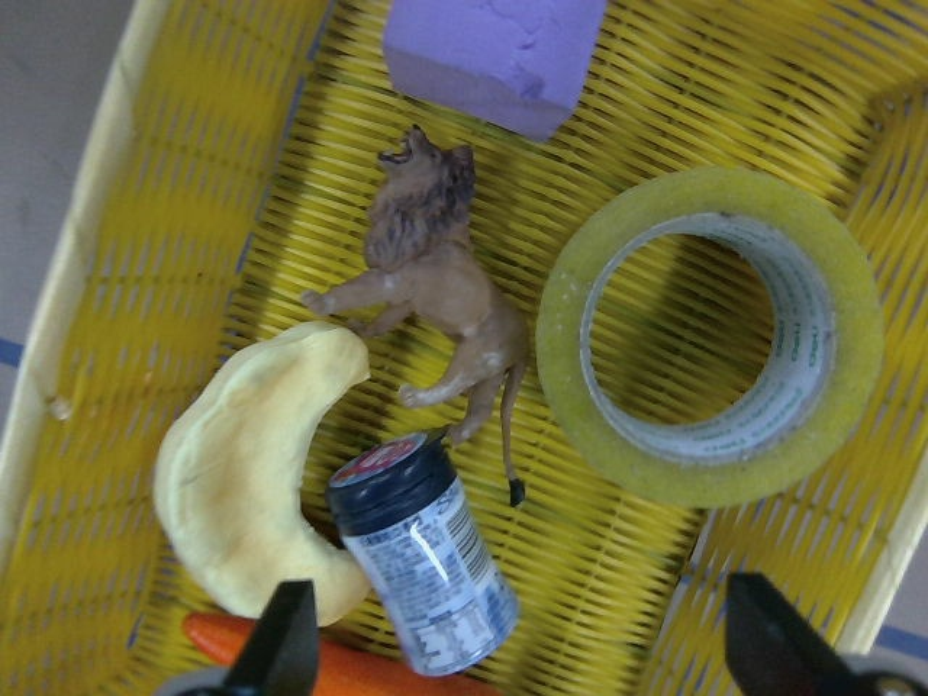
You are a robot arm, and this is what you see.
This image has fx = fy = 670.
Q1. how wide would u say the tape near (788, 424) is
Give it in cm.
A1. 11.1

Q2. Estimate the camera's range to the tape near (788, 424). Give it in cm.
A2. 22.6

